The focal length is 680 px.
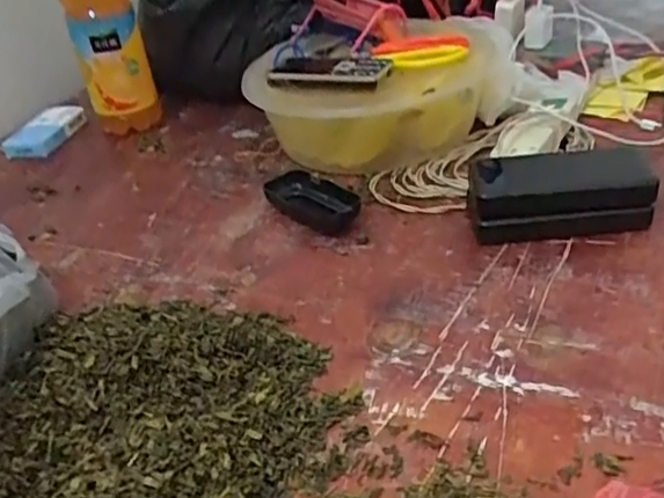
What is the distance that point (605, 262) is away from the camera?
568 millimetres

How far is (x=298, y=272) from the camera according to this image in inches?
24.08

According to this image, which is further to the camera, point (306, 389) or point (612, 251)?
point (612, 251)

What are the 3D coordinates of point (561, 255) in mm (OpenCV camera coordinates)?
(198, 6, 582)

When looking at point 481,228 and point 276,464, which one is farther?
point 481,228

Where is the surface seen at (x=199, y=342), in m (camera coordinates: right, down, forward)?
(-0.096, 0.068, 0.492)

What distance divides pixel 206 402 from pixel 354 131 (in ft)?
1.212

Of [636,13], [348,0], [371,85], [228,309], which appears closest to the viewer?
[228,309]

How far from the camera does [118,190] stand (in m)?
0.778

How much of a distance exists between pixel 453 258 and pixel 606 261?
12.8 cm

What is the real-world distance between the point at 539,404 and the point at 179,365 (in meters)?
0.249

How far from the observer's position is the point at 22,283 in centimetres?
47.1

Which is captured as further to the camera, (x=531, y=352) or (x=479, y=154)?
(x=479, y=154)

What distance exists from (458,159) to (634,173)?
0.189 meters

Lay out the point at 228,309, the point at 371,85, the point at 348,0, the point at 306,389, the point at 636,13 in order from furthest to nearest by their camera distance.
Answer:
1. the point at 636,13
2. the point at 348,0
3. the point at 371,85
4. the point at 228,309
5. the point at 306,389

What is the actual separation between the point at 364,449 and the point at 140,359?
0.532 feet

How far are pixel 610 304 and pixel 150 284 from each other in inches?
15.65

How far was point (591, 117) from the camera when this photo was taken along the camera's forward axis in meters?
0.772

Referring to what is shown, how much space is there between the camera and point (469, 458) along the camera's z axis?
16.54 inches

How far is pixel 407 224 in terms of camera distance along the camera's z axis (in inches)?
25.96

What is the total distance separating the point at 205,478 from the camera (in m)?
0.400

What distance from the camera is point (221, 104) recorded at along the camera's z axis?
1.005 metres

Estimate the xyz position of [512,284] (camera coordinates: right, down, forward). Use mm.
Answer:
(150, 30, 558)
